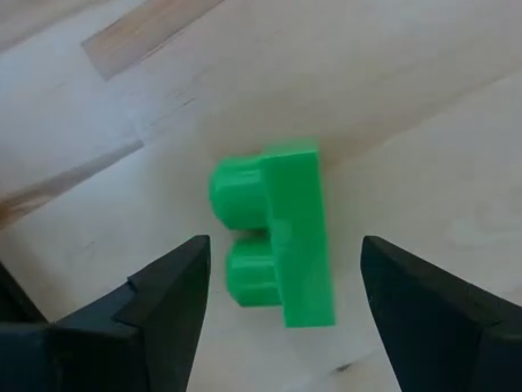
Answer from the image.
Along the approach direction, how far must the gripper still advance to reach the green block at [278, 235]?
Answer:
approx. 1.6 centimeters
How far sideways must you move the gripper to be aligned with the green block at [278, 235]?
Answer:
left: 0.3 centimeters
